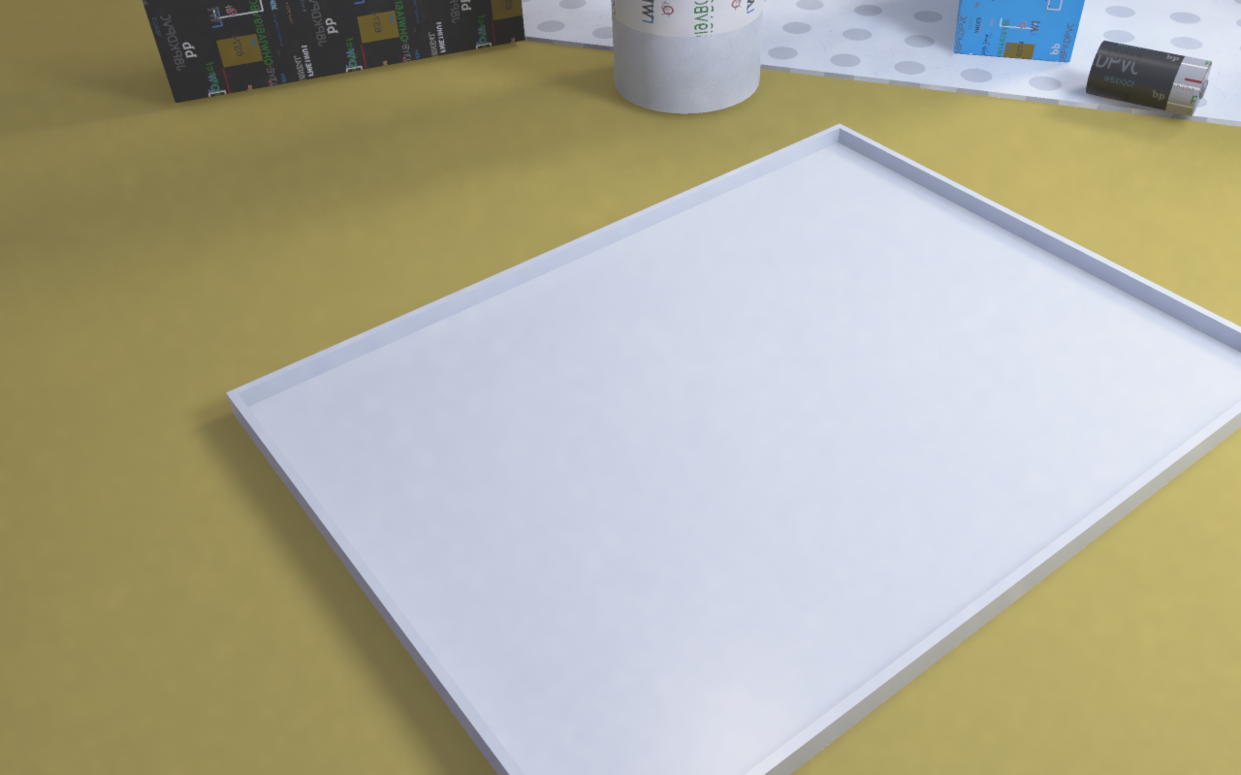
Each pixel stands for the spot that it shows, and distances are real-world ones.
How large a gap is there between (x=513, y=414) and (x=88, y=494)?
0.475 feet

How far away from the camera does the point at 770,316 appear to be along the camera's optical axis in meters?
0.430

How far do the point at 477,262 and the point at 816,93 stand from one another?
0.708ft

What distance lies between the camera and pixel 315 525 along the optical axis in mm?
360

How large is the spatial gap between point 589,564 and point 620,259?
6.41 inches

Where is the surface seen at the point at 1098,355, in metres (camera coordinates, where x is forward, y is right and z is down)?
(0.406, 0.174, -0.012)

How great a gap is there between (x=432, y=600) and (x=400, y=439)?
0.239ft

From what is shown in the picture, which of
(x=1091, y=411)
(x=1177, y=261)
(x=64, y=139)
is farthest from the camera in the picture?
(x=64, y=139)

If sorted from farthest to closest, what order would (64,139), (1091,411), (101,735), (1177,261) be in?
1. (64,139)
2. (1177,261)
3. (1091,411)
4. (101,735)

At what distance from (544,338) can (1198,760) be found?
25.3 centimetres

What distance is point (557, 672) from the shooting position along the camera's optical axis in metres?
0.312

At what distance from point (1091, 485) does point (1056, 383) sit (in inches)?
1.98

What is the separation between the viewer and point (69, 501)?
37.3 centimetres

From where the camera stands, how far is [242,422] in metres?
0.394

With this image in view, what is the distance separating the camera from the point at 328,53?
59.6cm

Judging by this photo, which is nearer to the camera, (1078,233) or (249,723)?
(249,723)

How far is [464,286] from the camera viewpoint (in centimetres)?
45.8

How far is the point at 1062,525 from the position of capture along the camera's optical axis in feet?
1.135

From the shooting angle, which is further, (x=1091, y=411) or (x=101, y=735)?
(x=1091, y=411)

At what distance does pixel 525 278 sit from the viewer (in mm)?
452

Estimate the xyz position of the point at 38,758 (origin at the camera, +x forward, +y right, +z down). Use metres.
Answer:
(0.301, -0.157, 0.100)

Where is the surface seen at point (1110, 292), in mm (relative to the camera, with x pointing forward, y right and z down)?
(434, 191, -37)

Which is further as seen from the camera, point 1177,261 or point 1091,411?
point 1177,261
